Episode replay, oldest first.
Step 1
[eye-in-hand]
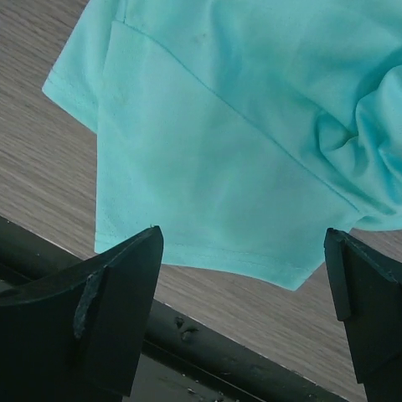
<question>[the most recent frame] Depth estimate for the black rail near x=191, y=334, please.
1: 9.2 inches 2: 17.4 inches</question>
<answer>1</answer>
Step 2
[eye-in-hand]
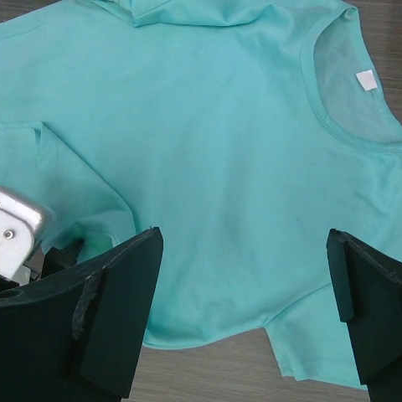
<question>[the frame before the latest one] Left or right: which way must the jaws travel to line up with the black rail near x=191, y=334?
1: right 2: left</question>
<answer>2</answer>
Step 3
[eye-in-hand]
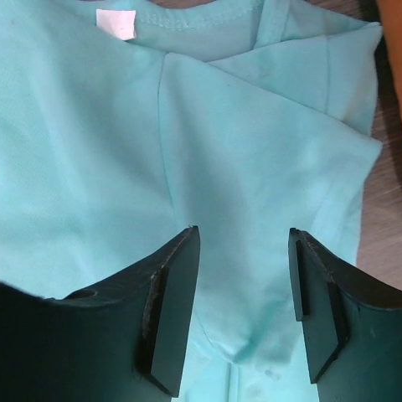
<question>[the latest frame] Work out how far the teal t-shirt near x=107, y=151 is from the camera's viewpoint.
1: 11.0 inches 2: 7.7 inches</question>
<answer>2</answer>
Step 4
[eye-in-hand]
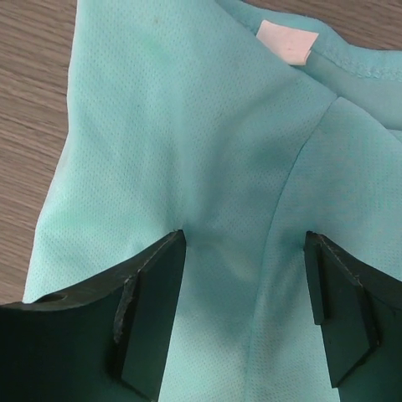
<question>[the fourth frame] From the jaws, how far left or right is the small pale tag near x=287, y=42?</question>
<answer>right by 0.7 inches</answer>
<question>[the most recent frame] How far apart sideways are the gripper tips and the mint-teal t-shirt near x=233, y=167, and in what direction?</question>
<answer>left by 0.2 inches</answer>
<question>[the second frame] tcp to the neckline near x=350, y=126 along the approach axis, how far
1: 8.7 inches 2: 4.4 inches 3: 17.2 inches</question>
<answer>1</answer>
